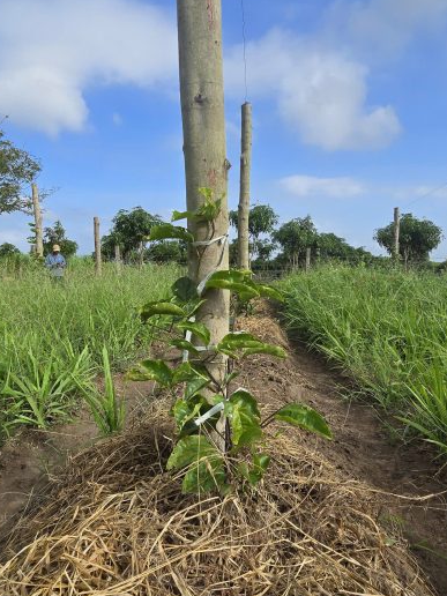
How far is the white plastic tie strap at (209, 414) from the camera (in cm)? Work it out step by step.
Edge pixels: (194, 424), (224, 405)
Physical size ≈ 10.6 cm
Size in pixels = √((224 - 194)² + (424 - 405)²) = 36 px
Focal length ≈ 460 px
Distance = focal length · physical size / size in pixels = 460 · 10.6 / 36 = 135.4 cm
